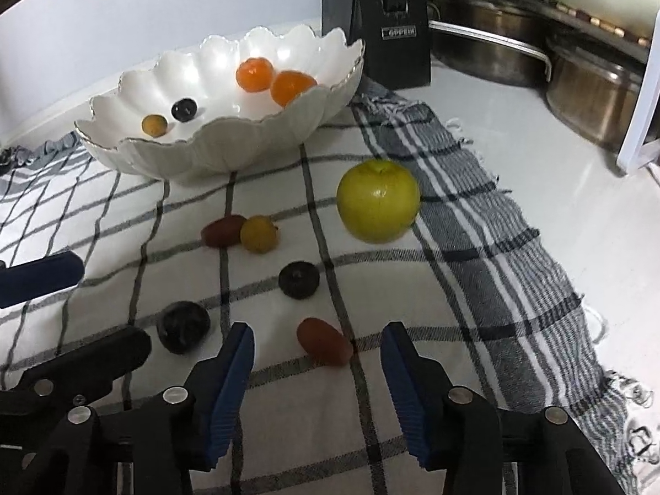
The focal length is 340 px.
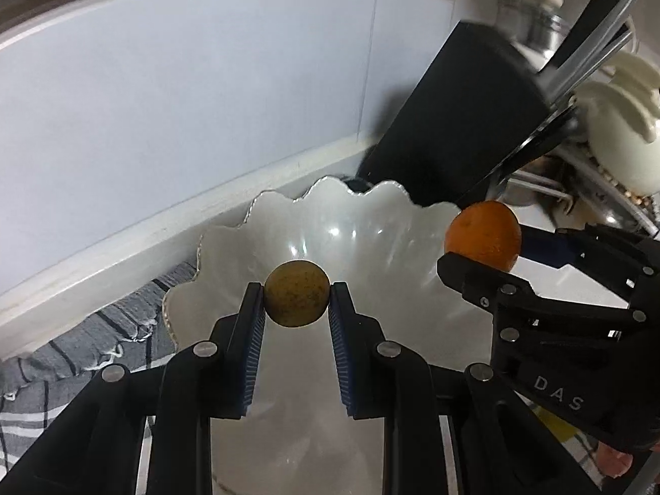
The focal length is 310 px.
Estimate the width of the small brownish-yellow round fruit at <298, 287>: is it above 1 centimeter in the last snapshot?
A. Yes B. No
A
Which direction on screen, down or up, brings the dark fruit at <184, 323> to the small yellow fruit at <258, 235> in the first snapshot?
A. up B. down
A
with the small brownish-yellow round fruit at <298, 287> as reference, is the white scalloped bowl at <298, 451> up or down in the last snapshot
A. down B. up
A
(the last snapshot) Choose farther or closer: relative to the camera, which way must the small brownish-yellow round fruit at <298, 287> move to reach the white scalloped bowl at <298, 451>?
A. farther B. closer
A
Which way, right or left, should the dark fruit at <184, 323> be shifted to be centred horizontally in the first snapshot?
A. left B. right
B
